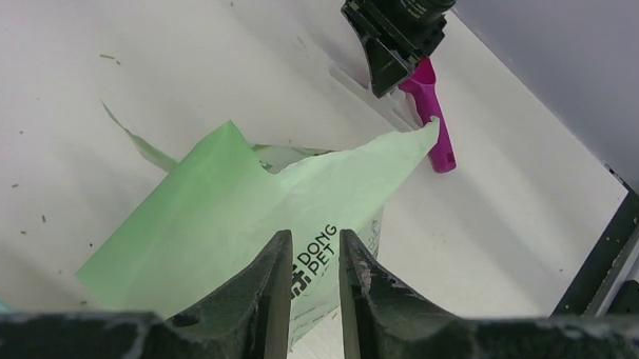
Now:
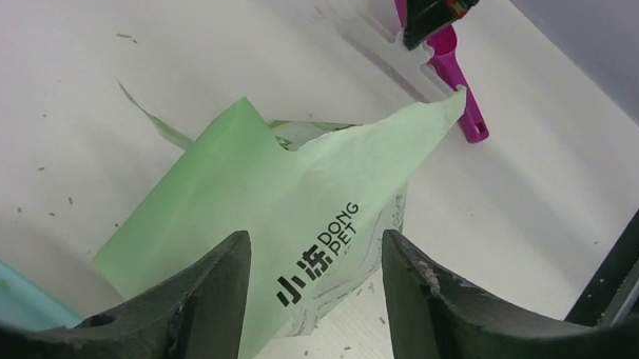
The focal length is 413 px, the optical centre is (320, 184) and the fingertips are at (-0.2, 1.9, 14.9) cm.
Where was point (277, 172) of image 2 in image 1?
[260, 193]
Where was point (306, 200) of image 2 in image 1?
[286, 221]
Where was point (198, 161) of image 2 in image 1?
[184, 181]
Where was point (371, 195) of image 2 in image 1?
[349, 218]
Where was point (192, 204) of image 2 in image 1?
[178, 223]
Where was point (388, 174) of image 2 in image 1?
[365, 198]
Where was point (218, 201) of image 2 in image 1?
[203, 220]
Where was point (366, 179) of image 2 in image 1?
[344, 202]
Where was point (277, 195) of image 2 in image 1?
[259, 215]
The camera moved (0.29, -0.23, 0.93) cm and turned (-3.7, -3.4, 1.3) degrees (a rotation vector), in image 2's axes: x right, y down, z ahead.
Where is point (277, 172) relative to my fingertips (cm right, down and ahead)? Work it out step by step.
Match in image 1: (260, 193)
Lens distortion: small
Without the rotation = (260, 193) rotated by (3.7, 3.4, -1.3) degrees = (285, 167)
Disparity in x = 285 − 277 = 8 px, too small to triangulate
Depth by eye ≈ 20.8 cm
Right of the camera = (x − centre x) × depth / focal length = (277 − 320) × 20.8 / 413 = -2.2 cm
Down from the camera = (y − centre y) × depth / focal length = (172 − 184) × 20.8 / 413 = -0.6 cm
From the fingertips = (right, down, depth) − fingertips = (-2.2, -0.6, 20.8) − (-0.2, 1.9, 14.9) = (-2.0, -2.5, 5.9) cm
Is that point where the fingertips would close? no
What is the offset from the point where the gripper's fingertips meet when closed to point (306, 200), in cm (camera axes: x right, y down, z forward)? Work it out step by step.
Match in image 1: (286, 221)
Lens distortion: small
Without the rotation = (286, 221) rotated by (3.7, 3.4, -1.3) degrees = (311, 195)
Disparity in x = 311 − 306 = 5 px, too small to triangulate
Depth by eye ≈ 21.0 cm
Right of the camera = (x − centre x) × depth / focal length = (306 − 320) × 21.0 / 413 = -0.7 cm
Down from the camera = (y − centre y) × depth / focal length = (200 − 184) × 21.0 / 413 = 0.8 cm
From the fingertips = (right, down, depth) − fingertips = (-0.7, 0.8, 21.0) − (-0.2, 1.9, 14.9) = (-0.5, -1.1, 6.1) cm
Is that point where the fingertips would close? no
